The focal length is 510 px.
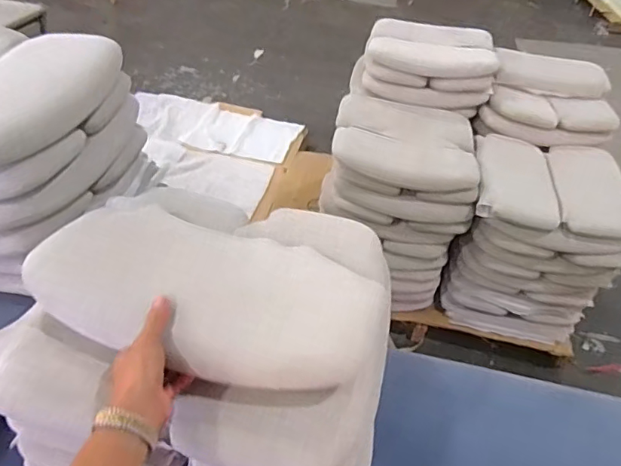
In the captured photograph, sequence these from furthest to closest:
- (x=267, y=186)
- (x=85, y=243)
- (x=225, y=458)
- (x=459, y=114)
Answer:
(x=267, y=186) → (x=459, y=114) → (x=85, y=243) → (x=225, y=458)

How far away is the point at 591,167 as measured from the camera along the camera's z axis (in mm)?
1630

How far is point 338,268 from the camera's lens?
67.3 centimetres

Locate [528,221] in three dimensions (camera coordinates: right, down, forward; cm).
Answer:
(63.8, -3.4, 149.5)

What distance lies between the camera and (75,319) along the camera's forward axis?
0.584m

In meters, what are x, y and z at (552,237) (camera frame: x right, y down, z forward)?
(0.712, 0.012, 1.503)

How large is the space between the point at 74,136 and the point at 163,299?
0.427m

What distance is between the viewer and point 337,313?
619 millimetres

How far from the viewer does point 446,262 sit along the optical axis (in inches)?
70.03

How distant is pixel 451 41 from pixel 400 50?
259 mm

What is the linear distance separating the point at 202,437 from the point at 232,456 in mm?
47

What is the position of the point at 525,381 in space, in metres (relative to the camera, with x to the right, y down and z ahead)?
(0.376, 0.260, 0.895)

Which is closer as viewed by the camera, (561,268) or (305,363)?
(305,363)

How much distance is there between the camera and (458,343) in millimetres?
1875

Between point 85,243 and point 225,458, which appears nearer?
point 225,458

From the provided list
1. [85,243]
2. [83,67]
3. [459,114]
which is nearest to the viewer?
[85,243]

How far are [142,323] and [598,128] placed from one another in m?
1.704

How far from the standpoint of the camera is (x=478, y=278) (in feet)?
5.741

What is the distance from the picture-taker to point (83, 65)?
90.6 cm

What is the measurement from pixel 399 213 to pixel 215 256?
40.61 inches

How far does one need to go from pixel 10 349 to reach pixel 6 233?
284mm

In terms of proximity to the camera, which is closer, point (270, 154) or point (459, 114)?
point (459, 114)

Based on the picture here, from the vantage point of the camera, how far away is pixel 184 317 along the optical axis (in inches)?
22.89
